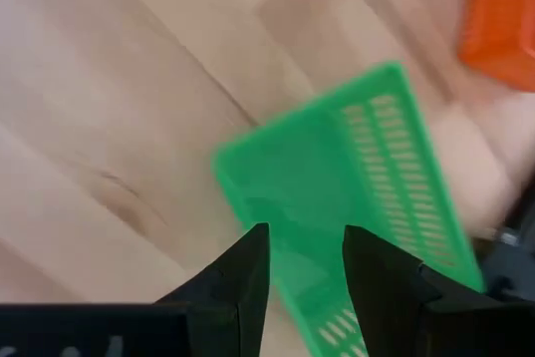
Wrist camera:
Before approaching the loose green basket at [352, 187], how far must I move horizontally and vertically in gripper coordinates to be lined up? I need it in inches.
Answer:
1.5 in right, 1.1 in down
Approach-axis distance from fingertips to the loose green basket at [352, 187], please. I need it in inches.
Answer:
4.4 in
